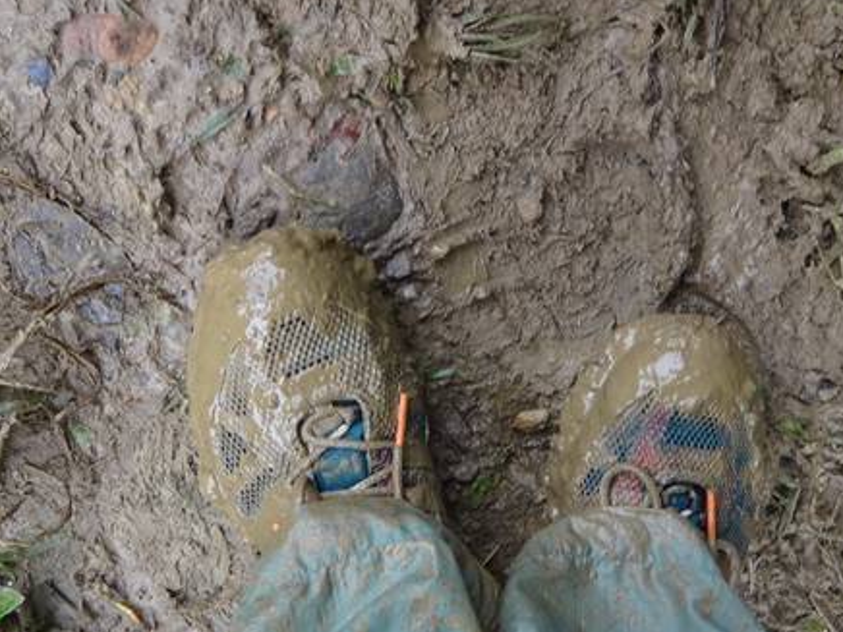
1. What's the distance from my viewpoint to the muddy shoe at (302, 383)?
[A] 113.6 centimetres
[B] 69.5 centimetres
B
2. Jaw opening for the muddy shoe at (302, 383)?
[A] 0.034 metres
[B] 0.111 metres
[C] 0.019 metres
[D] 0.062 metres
B
